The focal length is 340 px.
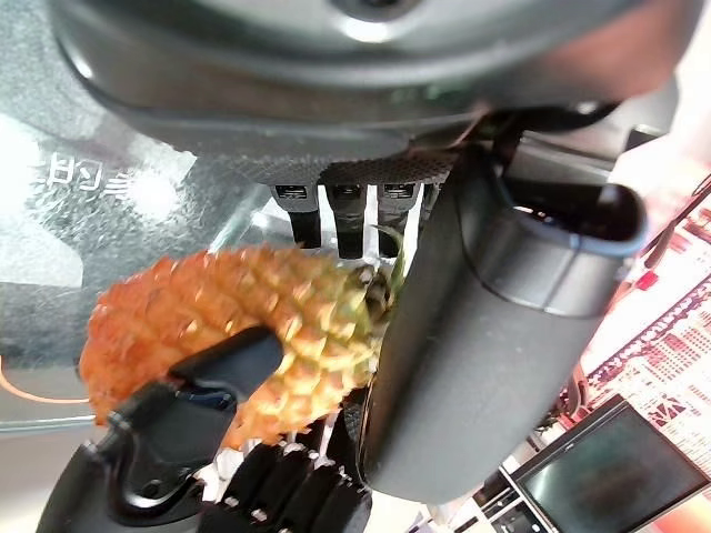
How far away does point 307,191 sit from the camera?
12.2 centimetres

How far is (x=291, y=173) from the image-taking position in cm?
9.7

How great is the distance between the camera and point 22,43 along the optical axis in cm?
16.1

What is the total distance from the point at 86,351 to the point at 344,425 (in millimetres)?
127

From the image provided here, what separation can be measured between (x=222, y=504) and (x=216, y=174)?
228 mm

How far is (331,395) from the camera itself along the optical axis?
0.158m

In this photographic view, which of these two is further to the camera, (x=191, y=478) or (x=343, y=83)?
(x=191, y=478)

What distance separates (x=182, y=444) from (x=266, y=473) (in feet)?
0.264

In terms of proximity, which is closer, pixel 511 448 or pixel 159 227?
pixel 511 448

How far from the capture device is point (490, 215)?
0.166ft

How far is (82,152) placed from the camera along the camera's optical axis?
0.211 metres

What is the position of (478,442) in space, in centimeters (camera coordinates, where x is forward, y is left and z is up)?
(7.0, -2.2, -3.3)

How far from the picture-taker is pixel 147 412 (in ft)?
0.342

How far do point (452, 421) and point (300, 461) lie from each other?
138mm

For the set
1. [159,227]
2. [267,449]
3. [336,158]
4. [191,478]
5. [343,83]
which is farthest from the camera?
[159,227]

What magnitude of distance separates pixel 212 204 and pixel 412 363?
27.5 centimetres

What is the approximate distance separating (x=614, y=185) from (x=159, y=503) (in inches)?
5.73

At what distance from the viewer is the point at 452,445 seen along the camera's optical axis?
71 millimetres

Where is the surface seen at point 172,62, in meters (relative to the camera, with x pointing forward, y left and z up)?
(0.043, 0.025, 0.028)

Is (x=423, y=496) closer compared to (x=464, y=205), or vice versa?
(x=464, y=205)

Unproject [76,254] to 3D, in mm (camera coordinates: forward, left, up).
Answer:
(254, 223, 20)

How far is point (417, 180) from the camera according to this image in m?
0.102

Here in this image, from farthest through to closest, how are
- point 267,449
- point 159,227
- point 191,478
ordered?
point 159,227 → point 267,449 → point 191,478
